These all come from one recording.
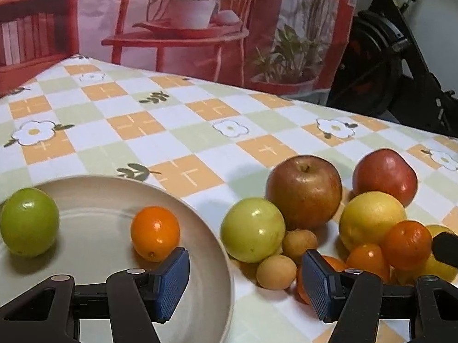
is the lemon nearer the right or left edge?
Right
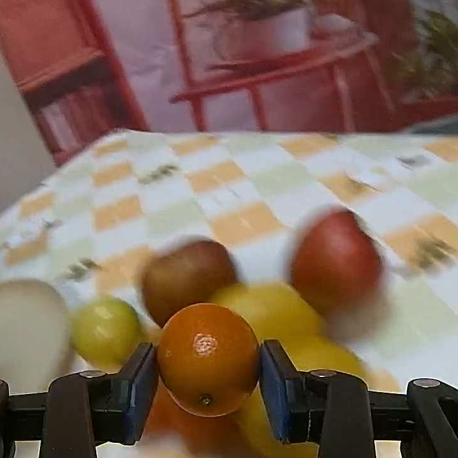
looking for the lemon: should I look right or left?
Left
